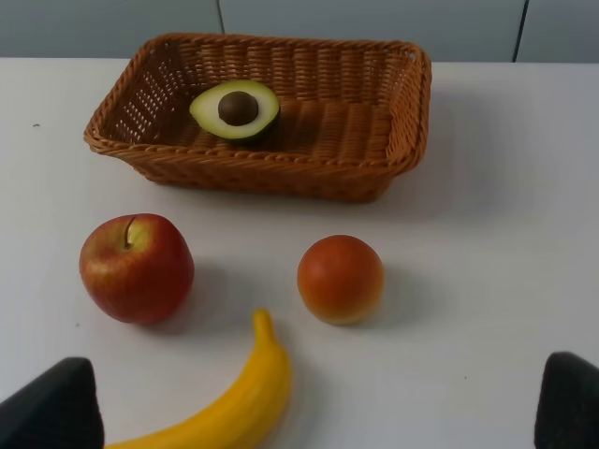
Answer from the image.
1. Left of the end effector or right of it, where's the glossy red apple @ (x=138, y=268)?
left
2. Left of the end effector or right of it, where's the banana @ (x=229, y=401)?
left
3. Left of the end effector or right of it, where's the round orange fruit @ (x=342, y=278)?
right
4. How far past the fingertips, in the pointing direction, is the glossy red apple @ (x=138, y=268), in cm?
~25.6 cm
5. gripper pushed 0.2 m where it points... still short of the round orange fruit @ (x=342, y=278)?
yes
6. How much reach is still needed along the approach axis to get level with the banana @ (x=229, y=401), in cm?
~19.1 cm
